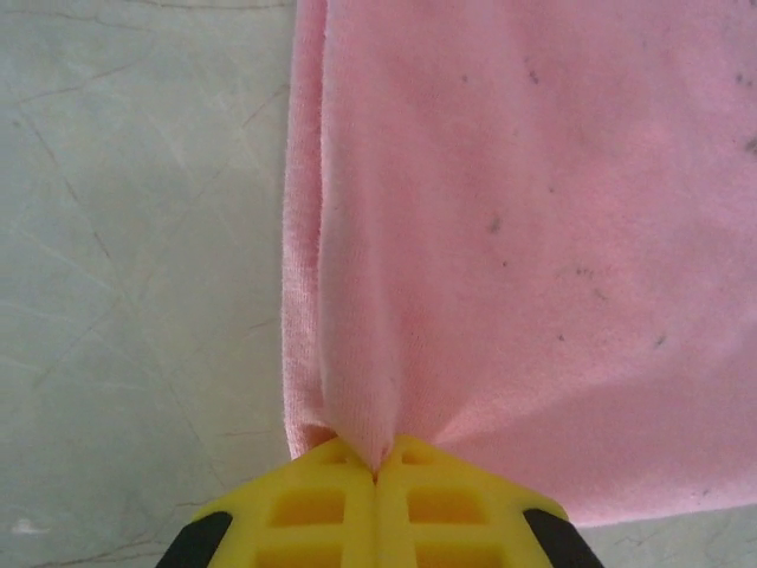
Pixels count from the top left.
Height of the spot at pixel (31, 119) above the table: 0.0 inches
